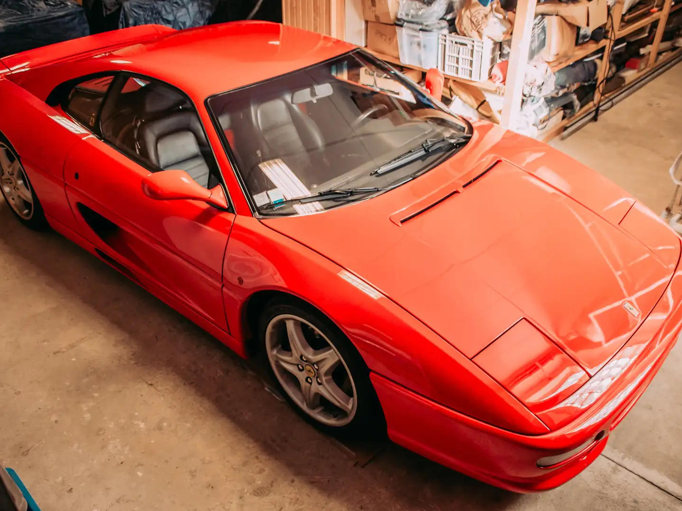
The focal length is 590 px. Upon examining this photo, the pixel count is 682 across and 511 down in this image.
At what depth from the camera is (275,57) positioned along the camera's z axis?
98.2 inches

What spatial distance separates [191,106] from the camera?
2276mm

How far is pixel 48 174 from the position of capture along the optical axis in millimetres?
2811

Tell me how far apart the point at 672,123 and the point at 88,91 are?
428 centimetres

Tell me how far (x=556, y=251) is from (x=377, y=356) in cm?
74

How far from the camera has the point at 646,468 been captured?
2132 millimetres

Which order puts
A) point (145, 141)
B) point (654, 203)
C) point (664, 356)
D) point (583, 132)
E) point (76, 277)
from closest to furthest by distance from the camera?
point (664, 356)
point (145, 141)
point (76, 277)
point (654, 203)
point (583, 132)

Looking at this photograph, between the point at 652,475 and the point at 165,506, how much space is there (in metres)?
1.71

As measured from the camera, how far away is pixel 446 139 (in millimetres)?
2482

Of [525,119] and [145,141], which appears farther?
[525,119]

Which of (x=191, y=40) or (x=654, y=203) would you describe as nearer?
(x=191, y=40)

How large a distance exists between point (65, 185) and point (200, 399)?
1.19m

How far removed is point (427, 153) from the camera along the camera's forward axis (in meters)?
2.38

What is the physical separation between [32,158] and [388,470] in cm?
222

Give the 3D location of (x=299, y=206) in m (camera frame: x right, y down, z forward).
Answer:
(-0.15, -0.18, 2.12)

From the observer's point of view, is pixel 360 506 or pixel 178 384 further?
pixel 178 384

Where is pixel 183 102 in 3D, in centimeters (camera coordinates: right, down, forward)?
(-62, -60, 232)

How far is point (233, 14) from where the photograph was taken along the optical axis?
587 cm

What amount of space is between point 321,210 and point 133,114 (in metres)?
1.03

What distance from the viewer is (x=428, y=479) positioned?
82.0 inches

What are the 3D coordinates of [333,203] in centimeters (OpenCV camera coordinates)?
(-3, -19, 212)

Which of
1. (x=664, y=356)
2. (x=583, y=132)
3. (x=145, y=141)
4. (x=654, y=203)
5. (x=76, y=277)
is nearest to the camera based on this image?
(x=664, y=356)

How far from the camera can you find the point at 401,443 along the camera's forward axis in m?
1.90
